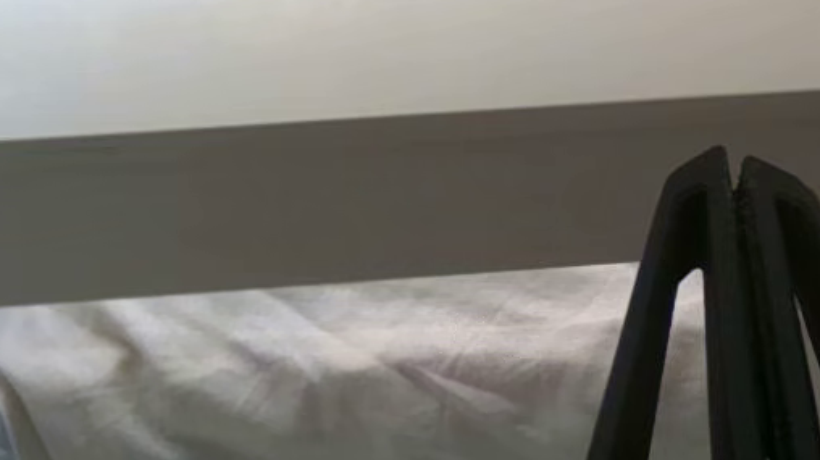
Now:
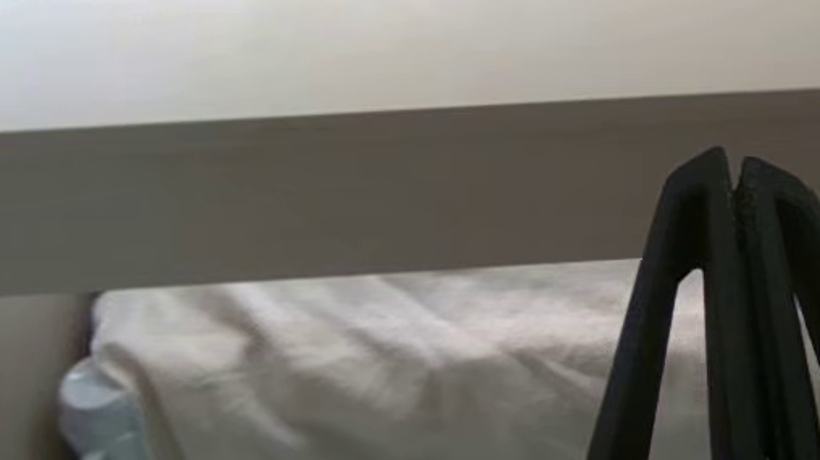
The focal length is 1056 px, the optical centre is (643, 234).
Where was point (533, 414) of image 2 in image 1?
[415, 425]
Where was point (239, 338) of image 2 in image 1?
[115, 352]
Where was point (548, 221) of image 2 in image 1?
[367, 239]
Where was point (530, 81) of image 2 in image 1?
[334, 97]
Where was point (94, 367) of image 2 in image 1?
out of view
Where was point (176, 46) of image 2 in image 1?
out of view
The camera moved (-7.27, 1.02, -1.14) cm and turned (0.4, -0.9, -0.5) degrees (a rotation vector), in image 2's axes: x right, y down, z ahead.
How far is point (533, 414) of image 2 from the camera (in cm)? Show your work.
In image 1: (415, 425)
Lens distortion: small
With the camera's turn undone = (415, 425) rotated by (-0.4, 0.9, 0.5) degrees = (430, 430)
Disparity in x = 430 - 533 = -103 px
Pixels from centre = 430 - 643 = -213 px
Depth = (focal length * move right - pixels from centre * move ahead) / disparity = (1056 * (-7.27) - (-213) * (-1.14)) / (-103) = (-7677.12 - 242.82) / (-103) = -7919.94 / (-103) = 76.9 cm
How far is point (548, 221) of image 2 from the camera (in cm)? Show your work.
In image 1: (367, 239)
Lens distortion: small
With the camera's turn undone = (367, 239) rotated by (-0.4, 0.9, 0.5) degrees = (385, 244)
Disparity in x = 385 - 548 = -163 px
Pixels from centre = 385 - 643 = -258 px
Depth = (focal length * move right - pixels from centre * move ahead) / disparity = (1056 * (-7.27) - (-258) * (-1.14)) / (-163) = (-7677.12 - 294.12) / (-163) = -7971.24 / (-163) = 48.9 cm
